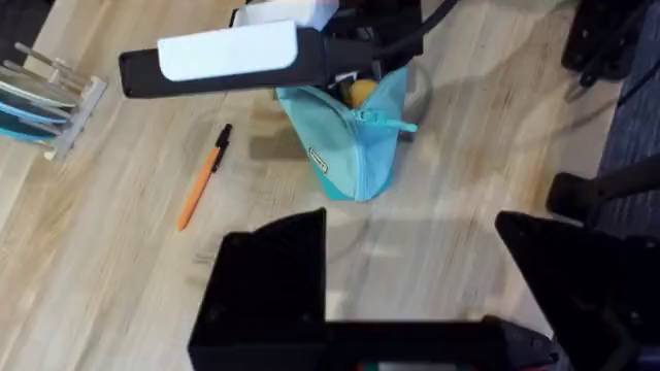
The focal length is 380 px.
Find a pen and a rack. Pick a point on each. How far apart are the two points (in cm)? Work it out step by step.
Pen: at (201, 179), depth ≈ 46.9 cm
Rack: at (80, 116), depth ≈ 50.5 cm
Offset across the image ≈ 19.4 cm
Depth offset = 50.5 − 46.9 = 3.6 cm
Distance = √(offset across the image² + depth offset²) = √(19.4² + 3.6²) = 19.7 cm
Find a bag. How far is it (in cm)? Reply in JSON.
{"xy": [351, 139], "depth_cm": 37.4}
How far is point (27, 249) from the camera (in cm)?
49.2
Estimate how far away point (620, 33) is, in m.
0.411
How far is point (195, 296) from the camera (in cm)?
45.0
